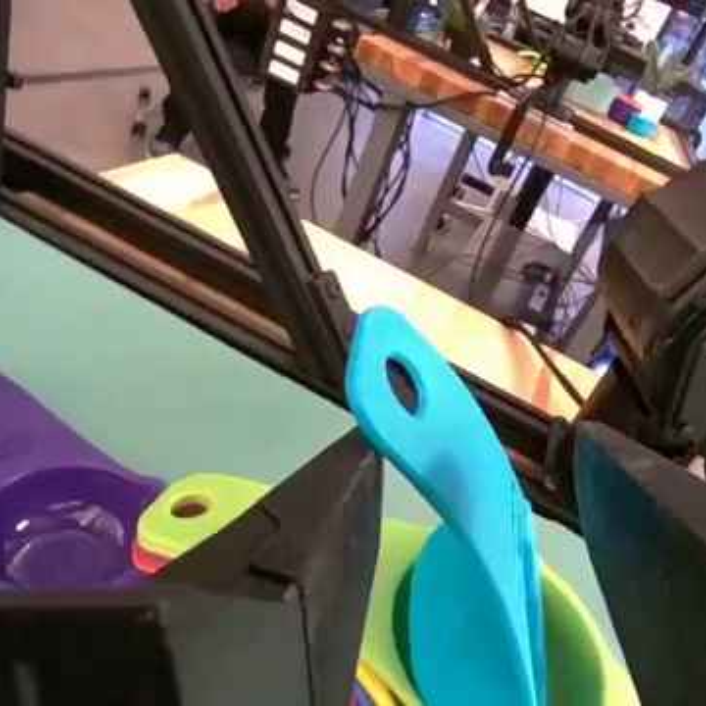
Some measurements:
In the end effector's frame, what displacement reaches the purple measuring cup at (x=51, y=501)? Give it in inches. Answer: 5.2 to the left / 2.4 down / 3.1 forward
